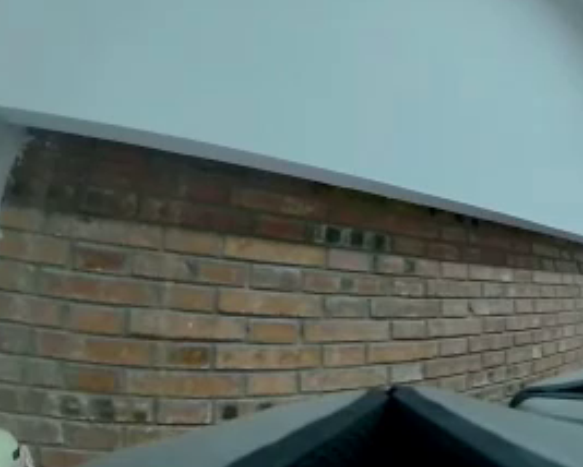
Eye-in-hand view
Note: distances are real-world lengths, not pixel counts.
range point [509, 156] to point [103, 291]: 114.6 cm
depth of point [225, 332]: 71.5 cm
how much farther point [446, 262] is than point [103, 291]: 25.0 cm
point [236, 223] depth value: 75.8 cm
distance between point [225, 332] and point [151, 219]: 28.2 cm
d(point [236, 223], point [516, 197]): 82.5 cm
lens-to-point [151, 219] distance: 70.9 cm
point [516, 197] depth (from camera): 86.3 cm
